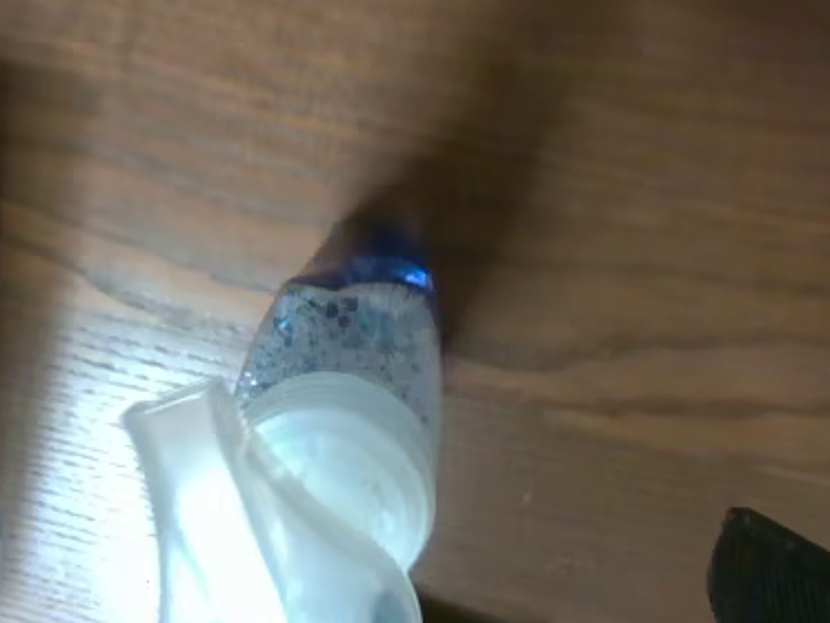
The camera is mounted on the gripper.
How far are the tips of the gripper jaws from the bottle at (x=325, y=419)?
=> 3.9 cm
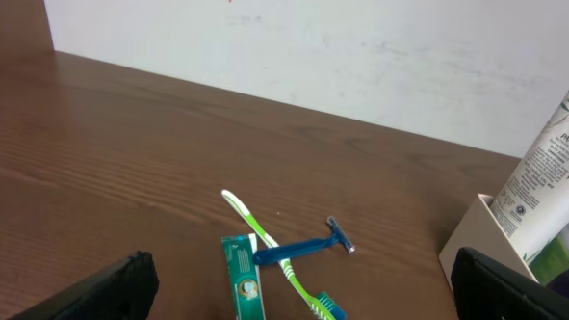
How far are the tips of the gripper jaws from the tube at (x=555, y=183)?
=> 24.9 cm
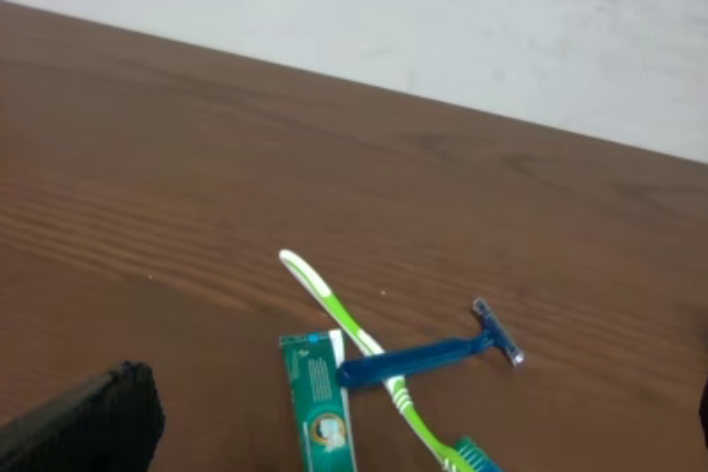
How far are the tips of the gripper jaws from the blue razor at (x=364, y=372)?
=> 19.9 cm
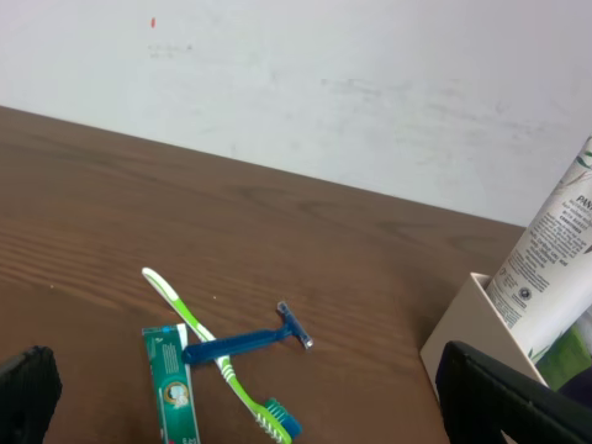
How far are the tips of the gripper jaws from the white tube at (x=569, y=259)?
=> 24.9 cm
